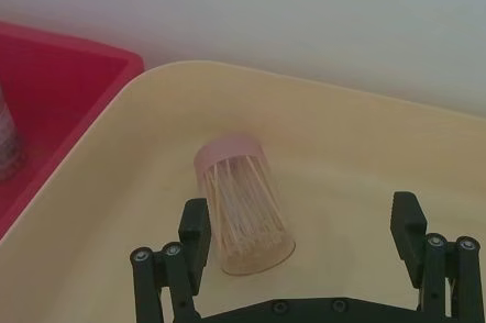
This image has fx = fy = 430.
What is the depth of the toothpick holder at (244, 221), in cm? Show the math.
Real span ≈ 9.2 cm
Edge pixels: (217, 138), (263, 270)
Span in the image = √((263 − 217)² + (270 − 138)²) = 140 px
Distance from the camera = focal length × real span ÷ span in the image = 430 × 9.2 ÷ 140 = 28.3 cm
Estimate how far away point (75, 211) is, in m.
0.241
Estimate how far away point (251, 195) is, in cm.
26.9
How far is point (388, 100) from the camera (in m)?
0.295
